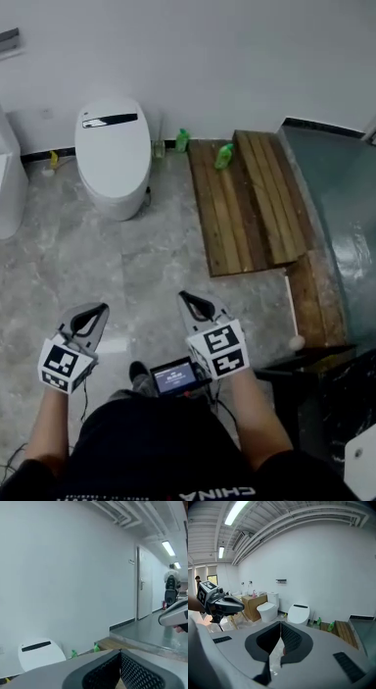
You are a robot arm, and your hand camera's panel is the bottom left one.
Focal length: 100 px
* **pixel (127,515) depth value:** 5.2 ft
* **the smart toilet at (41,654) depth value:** 2.8 ft
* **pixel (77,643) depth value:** 4.7 ft
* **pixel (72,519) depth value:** 4.4 ft
